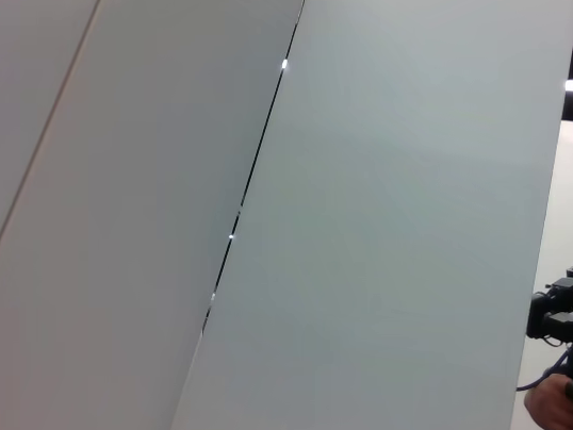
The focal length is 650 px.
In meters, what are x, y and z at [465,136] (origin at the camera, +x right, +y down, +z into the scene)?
(0.241, -0.105, 0.878)

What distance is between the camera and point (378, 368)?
80.7 centimetres

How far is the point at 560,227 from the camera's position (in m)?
2.535

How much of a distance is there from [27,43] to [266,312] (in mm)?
479

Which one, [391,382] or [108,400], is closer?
[108,400]

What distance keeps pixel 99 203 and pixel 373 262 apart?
15.22 inches

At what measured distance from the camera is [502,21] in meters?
0.919

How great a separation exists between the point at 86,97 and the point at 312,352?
0.438m

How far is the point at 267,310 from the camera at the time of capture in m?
0.853

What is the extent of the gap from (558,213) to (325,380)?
2027 millimetres

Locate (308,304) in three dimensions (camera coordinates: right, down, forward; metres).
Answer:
(0.029, 0.118, 0.846)

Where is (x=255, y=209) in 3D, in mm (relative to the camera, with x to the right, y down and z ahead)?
(-44, -8, 898)

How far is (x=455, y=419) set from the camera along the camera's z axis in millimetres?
773

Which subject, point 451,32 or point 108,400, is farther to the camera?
point 451,32

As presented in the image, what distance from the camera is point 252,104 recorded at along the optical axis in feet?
2.865

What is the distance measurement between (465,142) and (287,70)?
27.7 centimetres

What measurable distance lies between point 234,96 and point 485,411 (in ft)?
1.601

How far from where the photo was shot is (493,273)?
82.0 centimetres

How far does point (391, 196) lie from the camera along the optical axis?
0.871 meters

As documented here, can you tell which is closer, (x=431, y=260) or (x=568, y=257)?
(x=431, y=260)

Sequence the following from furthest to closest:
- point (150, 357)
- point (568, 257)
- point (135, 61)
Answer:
1. point (568, 257)
2. point (150, 357)
3. point (135, 61)

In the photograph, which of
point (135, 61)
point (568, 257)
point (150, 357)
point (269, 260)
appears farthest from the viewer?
point (568, 257)

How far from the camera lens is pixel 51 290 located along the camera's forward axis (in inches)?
22.06
